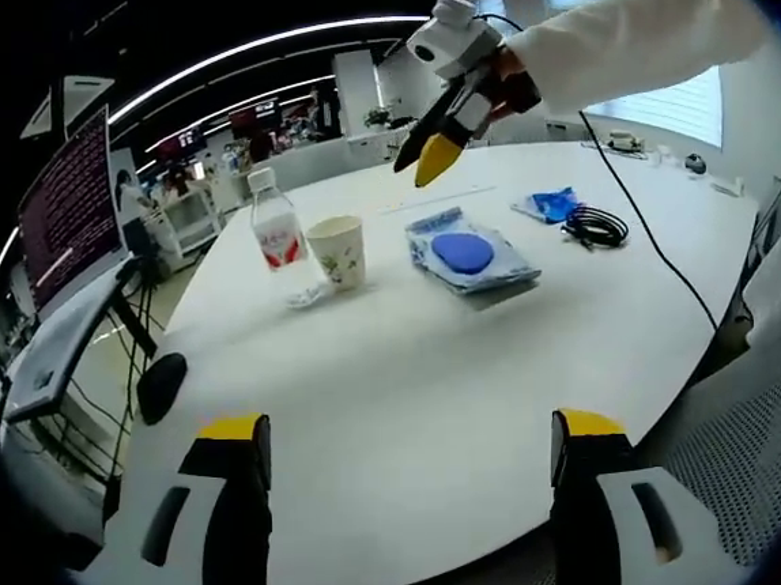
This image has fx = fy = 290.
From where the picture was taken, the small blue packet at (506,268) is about 13.6 in away.
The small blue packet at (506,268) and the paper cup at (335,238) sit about 8.3 in from each other.
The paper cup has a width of 2.3 in.
